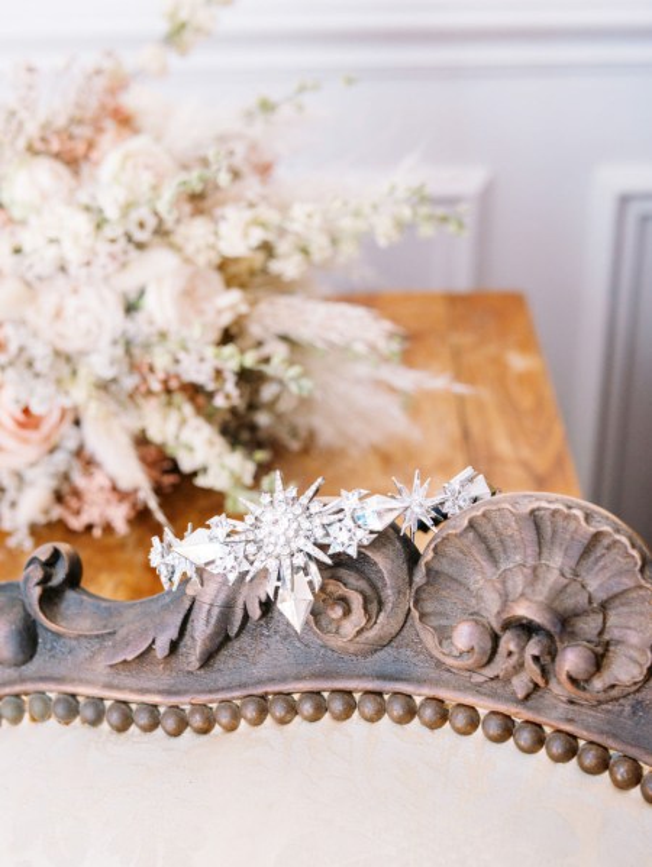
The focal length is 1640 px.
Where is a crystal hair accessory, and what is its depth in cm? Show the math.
Position in the image: (303, 536)
Edges: (158, 573), (489, 489)
Size in the image = √((489 - 158)² + (573 - 489)²) = 341 px
Real size ≈ 15.0 cm
Distance = focal length × real size / size in the image = 1640 × 15.0 / 341 = 72.1 cm
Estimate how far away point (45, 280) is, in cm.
105.9
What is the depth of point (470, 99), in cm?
157.0
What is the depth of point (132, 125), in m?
1.15
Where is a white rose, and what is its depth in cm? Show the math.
Position in the image: (181, 294)
Edges: (123, 269), (236, 317)
Size in the image = √((236 - 123)² + (317 - 269)²) = 123 px
Real size ≈ 8.0 cm
Distance = focal length × real size / size in the image = 1640 × 8.0 / 123 = 106.7 cm
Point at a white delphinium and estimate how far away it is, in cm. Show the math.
Position in the image: (196, 445)
Edges: (142, 403), (249, 484)
Size in the image = √((249 - 142)² + (484 - 403)²) = 134 px
Real size ≈ 8.9 cm
Distance = focal length × real size / size in the image = 1640 × 8.9 / 134 = 108.9 cm
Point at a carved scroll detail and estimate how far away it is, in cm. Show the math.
Position in the image: (365, 597)
Edges: (332, 647), (403, 536)
Size in the image = √((403 - 332)² + (647 - 536)²) = 132 px
Real size ≈ 5.8 cm
Distance = focal length × real size / size in the image = 1640 × 5.8 / 132 = 72.1 cm
